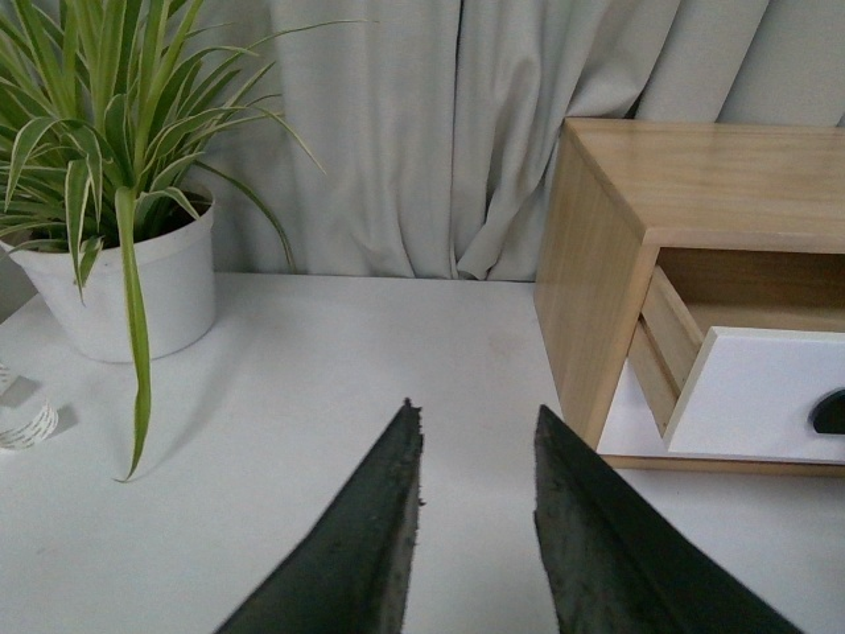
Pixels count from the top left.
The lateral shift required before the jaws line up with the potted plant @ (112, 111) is 218 mm left.
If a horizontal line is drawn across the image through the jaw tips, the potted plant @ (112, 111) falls above it.
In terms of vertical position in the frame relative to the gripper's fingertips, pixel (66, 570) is further down.
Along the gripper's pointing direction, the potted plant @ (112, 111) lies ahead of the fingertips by 302 mm.
